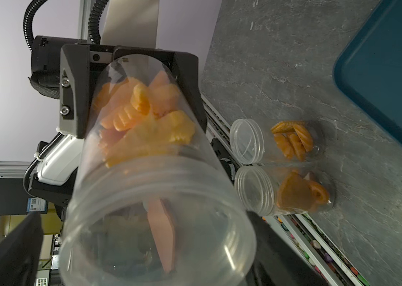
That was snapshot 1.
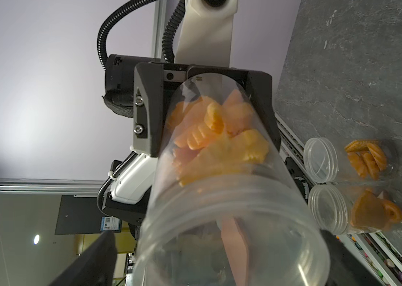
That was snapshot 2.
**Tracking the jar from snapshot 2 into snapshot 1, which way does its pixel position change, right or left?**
Left

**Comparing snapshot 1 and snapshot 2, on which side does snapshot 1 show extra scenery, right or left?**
Right

